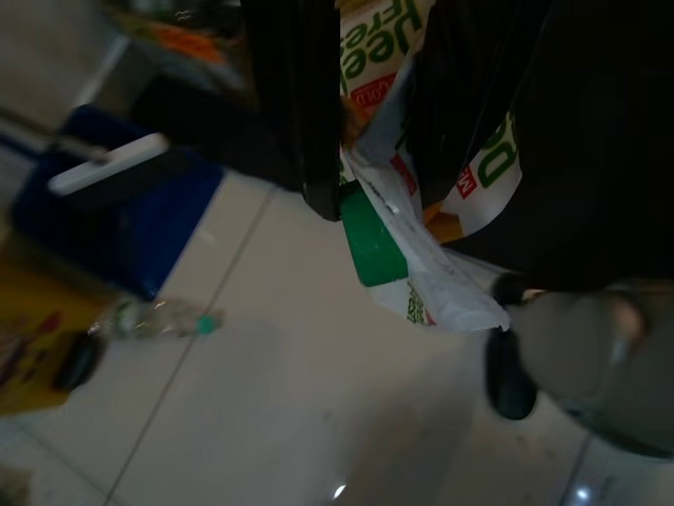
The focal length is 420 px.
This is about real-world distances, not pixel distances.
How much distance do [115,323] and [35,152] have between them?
30.1cm

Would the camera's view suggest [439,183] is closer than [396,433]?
Yes

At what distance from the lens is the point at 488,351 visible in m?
0.581

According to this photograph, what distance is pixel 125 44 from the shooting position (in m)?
0.740

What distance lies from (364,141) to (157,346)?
0.691 meters

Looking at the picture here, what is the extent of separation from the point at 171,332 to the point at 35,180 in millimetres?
338

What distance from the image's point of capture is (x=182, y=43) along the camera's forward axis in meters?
0.628

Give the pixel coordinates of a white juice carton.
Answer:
(443,285)

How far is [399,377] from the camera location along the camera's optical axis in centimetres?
59.7

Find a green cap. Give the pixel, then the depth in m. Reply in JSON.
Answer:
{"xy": [370, 236], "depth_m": 0.094}

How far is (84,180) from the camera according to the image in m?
0.672

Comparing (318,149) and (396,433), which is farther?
(396,433)

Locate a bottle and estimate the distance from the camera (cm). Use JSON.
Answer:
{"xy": [158, 317], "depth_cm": 66.4}

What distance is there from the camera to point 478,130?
7.4 centimetres

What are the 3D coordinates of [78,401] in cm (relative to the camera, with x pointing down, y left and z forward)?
(23.4, 42.9, 68.6)

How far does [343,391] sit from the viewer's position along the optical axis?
1.996 ft

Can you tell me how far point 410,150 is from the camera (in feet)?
0.282

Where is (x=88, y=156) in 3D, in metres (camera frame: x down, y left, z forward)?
(-0.158, 0.383, 0.639)

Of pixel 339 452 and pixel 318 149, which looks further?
pixel 339 452

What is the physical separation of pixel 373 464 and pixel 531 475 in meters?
0.205
